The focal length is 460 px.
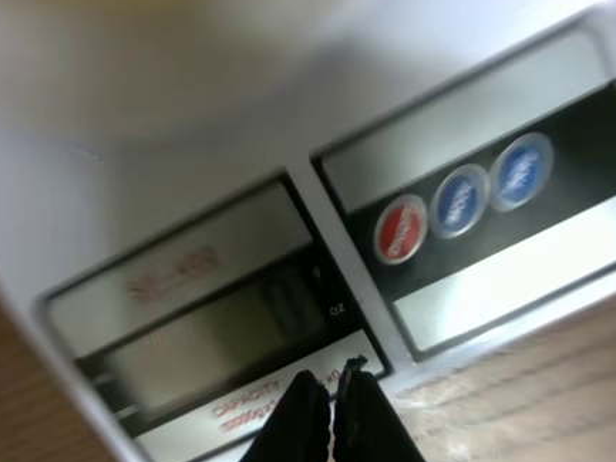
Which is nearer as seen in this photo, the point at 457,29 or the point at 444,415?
the point at 457,29

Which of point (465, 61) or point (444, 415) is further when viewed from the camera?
point (444, 415)

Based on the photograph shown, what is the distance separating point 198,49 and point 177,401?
8.2cm

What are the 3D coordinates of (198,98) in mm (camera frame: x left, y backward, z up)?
(22, -95, 27)

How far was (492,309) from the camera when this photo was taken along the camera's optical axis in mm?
107

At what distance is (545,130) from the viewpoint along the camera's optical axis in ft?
0.319

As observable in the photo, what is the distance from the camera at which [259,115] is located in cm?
10.0

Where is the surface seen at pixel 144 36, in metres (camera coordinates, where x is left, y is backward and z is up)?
(0.031, -0.089, 0.037)

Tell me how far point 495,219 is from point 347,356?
0.047 metres

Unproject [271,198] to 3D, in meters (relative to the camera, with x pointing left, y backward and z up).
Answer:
(0.008, -0.103, 0.007)

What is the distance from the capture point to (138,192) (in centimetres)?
10.5

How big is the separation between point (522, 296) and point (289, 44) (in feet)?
0.251

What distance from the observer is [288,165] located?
0.333 feet

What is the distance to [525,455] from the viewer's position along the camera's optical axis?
126 millimetres

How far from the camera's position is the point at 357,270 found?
106 millimetres

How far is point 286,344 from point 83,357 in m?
0.049

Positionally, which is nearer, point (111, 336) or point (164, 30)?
point (164, 30)

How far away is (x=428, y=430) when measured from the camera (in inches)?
5.02

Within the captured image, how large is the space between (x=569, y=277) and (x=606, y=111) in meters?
0.038

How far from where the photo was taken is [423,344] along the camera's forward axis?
109mm

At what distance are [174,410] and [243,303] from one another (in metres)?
0.034
